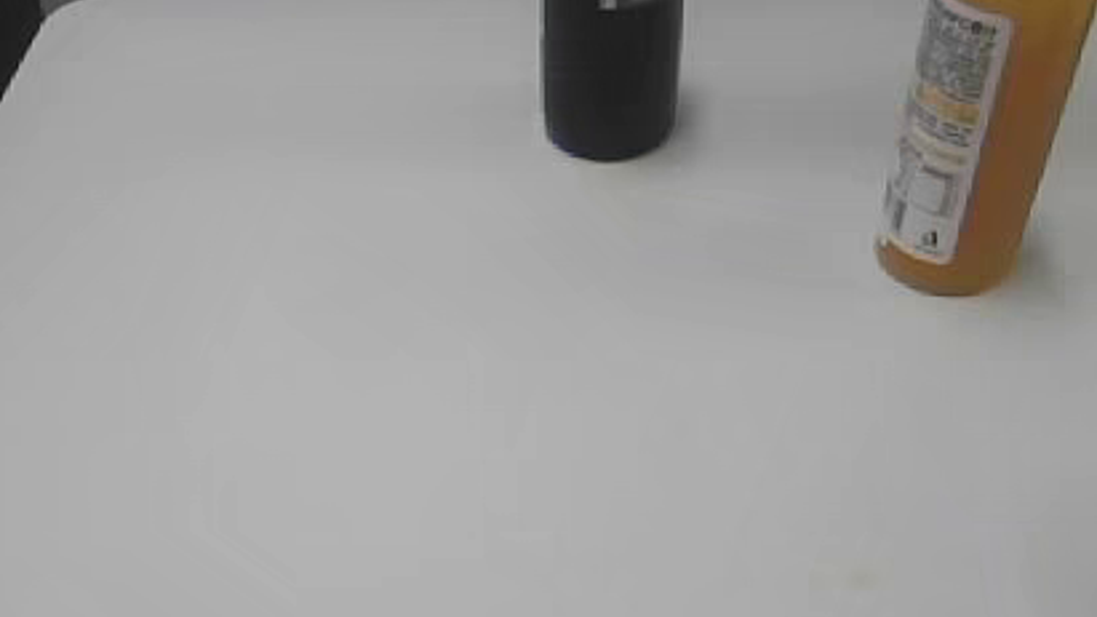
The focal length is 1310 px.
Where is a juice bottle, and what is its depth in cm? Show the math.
Location: (988, 102)
Endpoints: (919, 39), (1072, 87)
Span in the image = √((1072 - 919)² + (87 - 39)²) = 160 px
Physical span ≈ 5.2 cm
Depth = focal length × physical span / span in the image = 1310 × 5.2 / 160 = 42.6 cm
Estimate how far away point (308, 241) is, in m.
0.55
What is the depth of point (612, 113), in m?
0.56
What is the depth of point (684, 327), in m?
0.51
